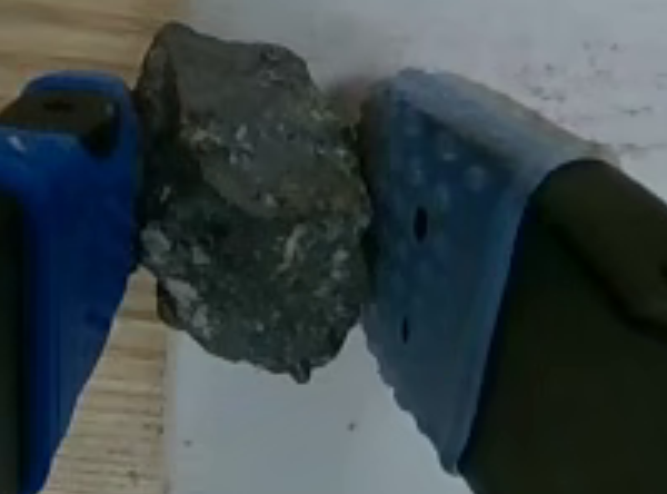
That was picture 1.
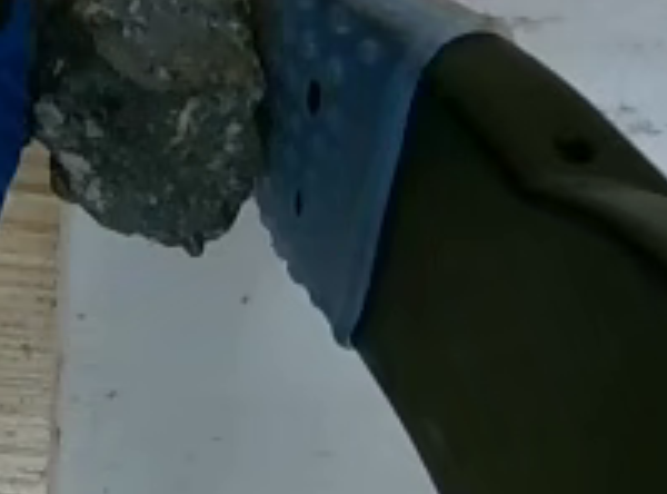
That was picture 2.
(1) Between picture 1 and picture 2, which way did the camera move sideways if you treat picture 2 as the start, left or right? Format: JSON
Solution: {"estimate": "left"}
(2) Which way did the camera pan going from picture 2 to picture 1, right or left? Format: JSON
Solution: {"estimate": "left"}
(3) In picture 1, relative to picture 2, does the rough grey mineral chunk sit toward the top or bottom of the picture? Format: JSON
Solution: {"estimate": "bottom"}
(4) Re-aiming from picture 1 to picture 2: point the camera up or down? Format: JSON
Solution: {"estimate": "down"}
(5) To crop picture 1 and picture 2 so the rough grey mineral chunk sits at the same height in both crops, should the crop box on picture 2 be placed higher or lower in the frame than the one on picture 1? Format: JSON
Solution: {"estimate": "higher"}
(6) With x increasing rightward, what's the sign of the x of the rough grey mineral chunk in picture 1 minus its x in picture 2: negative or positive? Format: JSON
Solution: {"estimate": "positive"}
